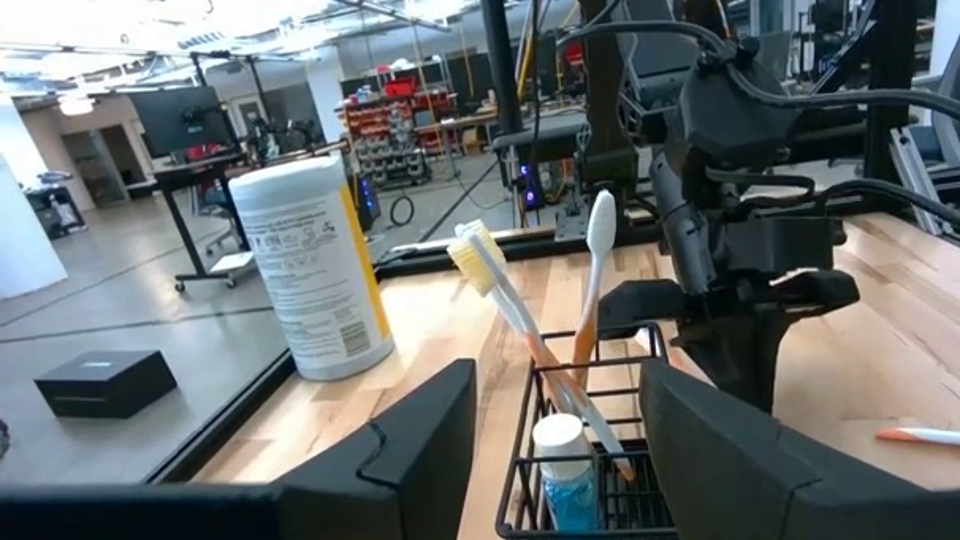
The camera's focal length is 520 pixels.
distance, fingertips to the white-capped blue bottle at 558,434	5.3 inches
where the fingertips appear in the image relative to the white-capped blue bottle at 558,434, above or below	above
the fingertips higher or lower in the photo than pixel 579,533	higher
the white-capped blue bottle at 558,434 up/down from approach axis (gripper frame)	down: 3.4 inches
